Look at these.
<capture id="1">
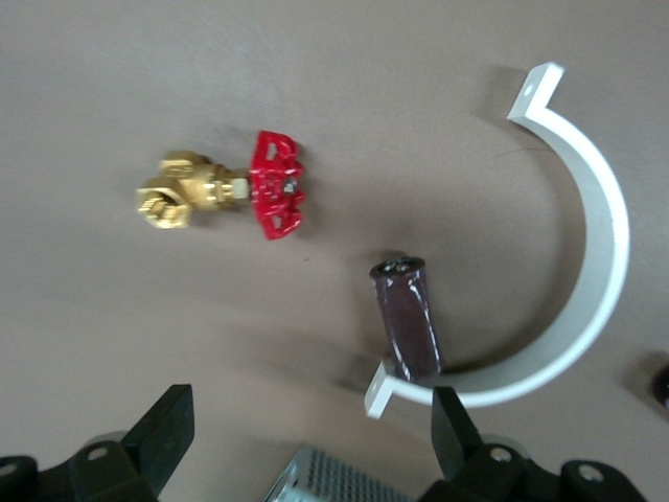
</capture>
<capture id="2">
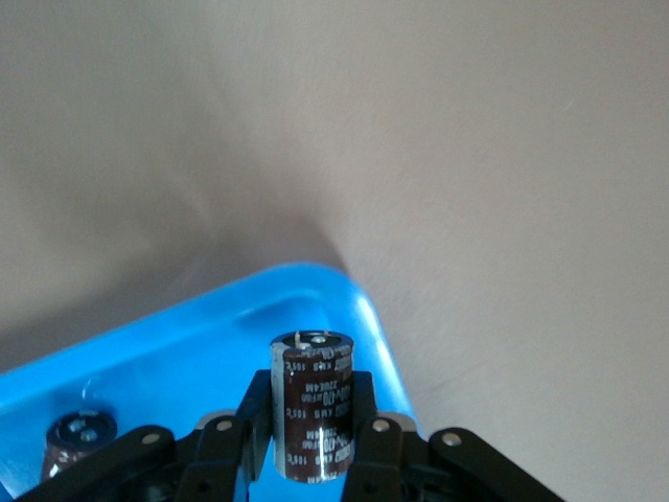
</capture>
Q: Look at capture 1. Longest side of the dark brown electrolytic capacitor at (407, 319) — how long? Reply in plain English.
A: Around 2.6 inches, longest side.
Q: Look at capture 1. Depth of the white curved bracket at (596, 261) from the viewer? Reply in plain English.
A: 8.4 inches from the camera.
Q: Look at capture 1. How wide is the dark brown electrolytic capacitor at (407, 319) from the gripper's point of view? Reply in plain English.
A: Roughly 1.0 inches.
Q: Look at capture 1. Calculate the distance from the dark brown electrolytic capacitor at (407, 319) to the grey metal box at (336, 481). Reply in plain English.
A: Looks like 4.6 inches.
